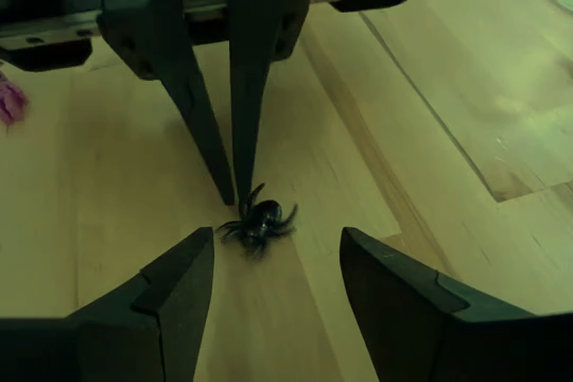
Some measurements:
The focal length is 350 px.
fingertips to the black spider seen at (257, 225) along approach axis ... 3.0cm
